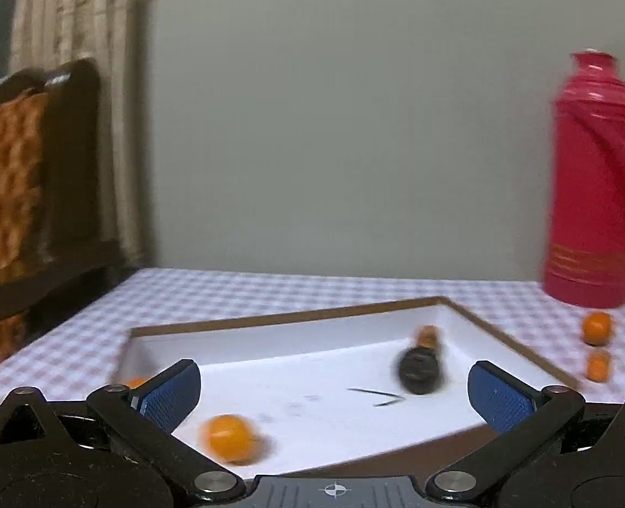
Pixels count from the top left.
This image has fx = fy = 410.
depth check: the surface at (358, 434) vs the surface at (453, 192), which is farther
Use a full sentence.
Depth comparison of the surface at (358, 434) and the surface at (453, 192): the farther is the surface at (453, 192).
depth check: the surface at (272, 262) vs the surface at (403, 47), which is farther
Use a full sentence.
Depth comparison of the surface at (272, 262) and the surface at (403, 47): the farther is the surface at (272, 262).
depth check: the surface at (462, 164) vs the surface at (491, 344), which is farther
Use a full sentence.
Depth comparison of the surface at (462, 164) and the surface at (491, 344): the farther is the surface at (462, 164).
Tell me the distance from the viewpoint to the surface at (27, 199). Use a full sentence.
From the viewpoint of this photo, the surface at (27, 199) is 0.544m away.
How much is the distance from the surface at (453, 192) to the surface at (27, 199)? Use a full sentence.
From the surface at (453, 192) to the surface at (27, 199) it is 0.695m.
